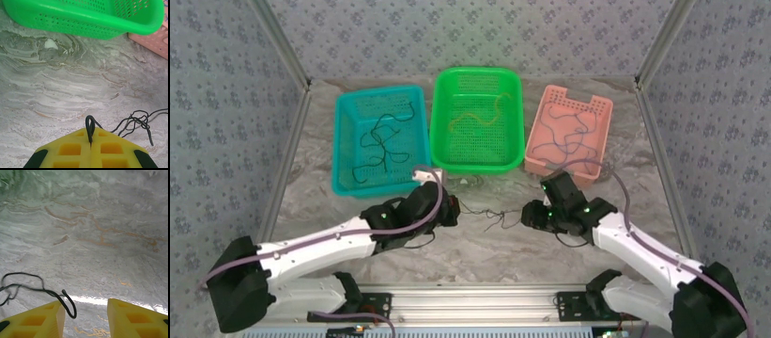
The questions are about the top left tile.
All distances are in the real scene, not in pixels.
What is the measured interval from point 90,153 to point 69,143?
0.047 ft

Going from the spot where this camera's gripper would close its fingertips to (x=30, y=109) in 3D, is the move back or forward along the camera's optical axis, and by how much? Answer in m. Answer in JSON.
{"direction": "forward", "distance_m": 0.099}

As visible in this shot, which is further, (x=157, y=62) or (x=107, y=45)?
(x=157, y=62)

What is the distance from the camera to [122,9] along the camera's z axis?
27.4 cm

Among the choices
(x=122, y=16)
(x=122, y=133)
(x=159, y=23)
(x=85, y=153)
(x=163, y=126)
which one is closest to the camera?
(x=85, y=153)

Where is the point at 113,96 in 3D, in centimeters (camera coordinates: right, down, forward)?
(5.6, 2.4, 26.0)

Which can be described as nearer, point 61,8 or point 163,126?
point 61,8

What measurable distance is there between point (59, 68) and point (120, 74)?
0.127 meters

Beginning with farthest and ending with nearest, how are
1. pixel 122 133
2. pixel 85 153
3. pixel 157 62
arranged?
pixel 157 62
pixel 122 133
pixel 85 153

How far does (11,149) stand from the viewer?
0.566ft

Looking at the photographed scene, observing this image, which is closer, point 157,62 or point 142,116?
point 142,116

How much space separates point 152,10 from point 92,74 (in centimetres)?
14.7

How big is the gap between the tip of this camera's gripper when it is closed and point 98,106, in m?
0.149

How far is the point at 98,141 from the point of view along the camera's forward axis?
7.1 centimetres

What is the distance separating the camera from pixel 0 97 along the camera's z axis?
0.589ft

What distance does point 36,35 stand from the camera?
219mm

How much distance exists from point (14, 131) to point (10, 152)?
0.024m

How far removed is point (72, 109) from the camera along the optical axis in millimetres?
219

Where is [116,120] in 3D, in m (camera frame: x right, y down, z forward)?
(0.060, 0.067, 0.251)

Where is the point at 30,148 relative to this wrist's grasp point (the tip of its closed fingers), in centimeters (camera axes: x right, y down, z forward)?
(-7.5, 5.0, 8.8)

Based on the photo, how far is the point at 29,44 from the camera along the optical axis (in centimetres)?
21.1

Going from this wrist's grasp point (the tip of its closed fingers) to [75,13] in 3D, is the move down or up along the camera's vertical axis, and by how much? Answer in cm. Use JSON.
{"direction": "up", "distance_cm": 10.7}

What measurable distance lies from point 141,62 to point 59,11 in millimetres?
243

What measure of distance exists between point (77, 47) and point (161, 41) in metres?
0.188

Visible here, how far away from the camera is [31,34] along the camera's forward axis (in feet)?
0.706

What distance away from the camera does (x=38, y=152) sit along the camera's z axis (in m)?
0.062

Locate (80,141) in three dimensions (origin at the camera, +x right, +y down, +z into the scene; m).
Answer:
(-0.002, 0.030, 0.071)
